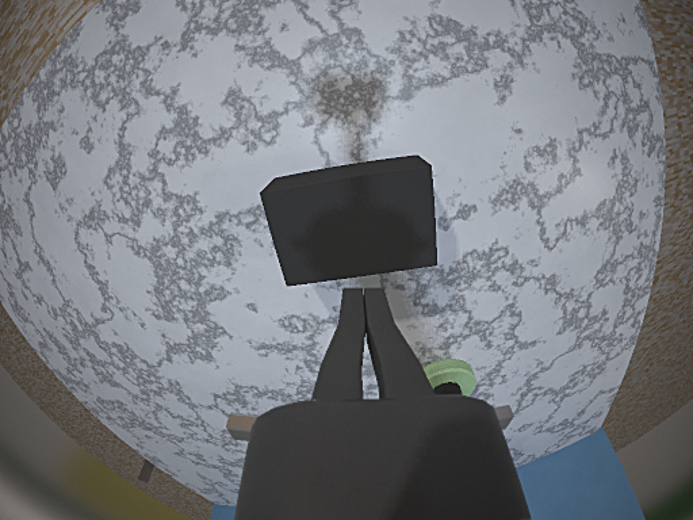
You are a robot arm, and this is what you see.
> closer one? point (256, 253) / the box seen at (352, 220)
The box seen at (352, 220)
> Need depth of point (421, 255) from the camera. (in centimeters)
24.9 centimetres
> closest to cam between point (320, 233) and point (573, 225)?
Point (320, 233)
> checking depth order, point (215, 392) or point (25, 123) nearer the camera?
Point (25, 123)
